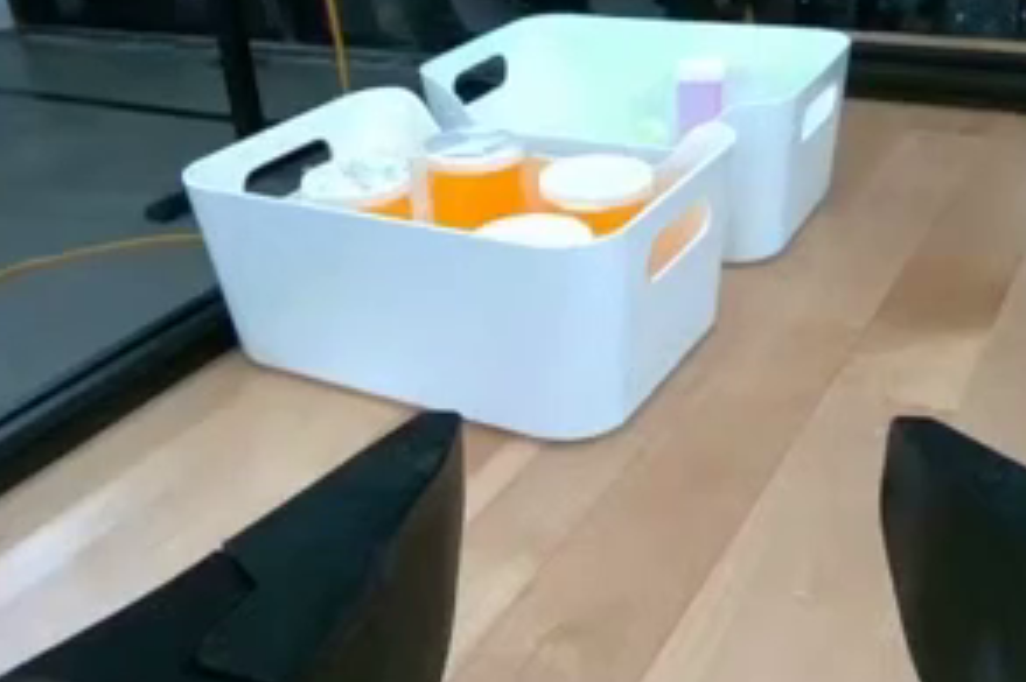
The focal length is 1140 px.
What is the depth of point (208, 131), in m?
3.760
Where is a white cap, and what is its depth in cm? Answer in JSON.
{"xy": [586, 183], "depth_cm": 46.3}
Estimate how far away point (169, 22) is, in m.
4.746
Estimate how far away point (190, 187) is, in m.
0.440
